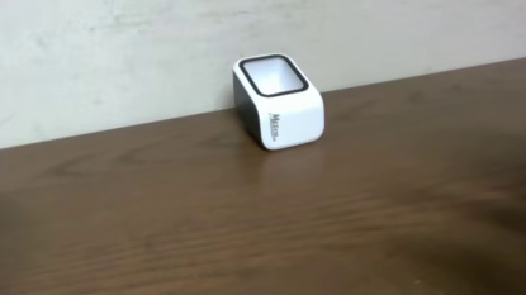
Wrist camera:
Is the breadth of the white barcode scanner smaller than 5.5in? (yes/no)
yes

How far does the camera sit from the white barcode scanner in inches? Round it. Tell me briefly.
The estimated depth of the white barcode scanner from the camera is 20in.

